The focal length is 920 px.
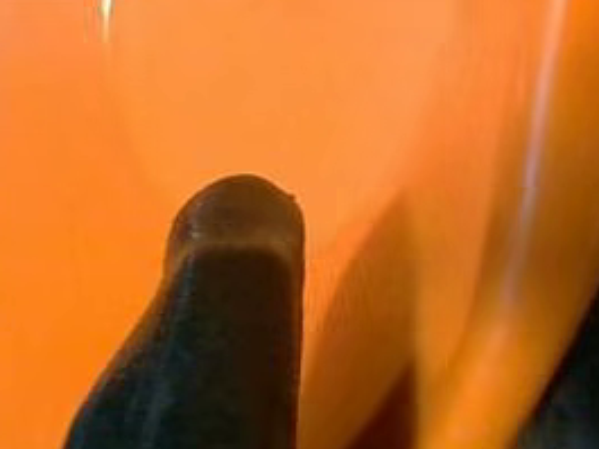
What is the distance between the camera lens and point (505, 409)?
6.3cm

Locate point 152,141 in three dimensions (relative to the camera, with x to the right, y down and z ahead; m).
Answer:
(-0.030, -0.017, 0.185)

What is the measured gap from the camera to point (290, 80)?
152 mm

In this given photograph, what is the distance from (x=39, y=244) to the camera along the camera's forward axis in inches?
7.53

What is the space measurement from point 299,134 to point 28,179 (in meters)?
0.08

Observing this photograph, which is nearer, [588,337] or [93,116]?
[588,337]

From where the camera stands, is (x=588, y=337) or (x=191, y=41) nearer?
(x=588, y=337)

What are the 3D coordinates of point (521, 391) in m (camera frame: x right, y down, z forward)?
(0.015, 0.011, 0.063)

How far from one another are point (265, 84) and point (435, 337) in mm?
93

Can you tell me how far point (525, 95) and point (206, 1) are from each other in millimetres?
120

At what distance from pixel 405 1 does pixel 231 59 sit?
43 mm

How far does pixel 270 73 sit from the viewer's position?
156 millimetres

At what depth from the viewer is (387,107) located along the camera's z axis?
135 mm

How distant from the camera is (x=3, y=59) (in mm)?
205

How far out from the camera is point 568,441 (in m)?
0.06

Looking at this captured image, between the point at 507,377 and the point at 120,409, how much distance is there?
0.03 meters

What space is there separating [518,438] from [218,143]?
0.365 ft

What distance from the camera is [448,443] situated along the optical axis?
6.4 cm

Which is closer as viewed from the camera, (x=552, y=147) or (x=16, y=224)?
(x=552, y=147)

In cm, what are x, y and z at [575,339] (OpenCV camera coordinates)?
(2.0, 0.8, 6.5)

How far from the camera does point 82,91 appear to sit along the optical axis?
0.654ft
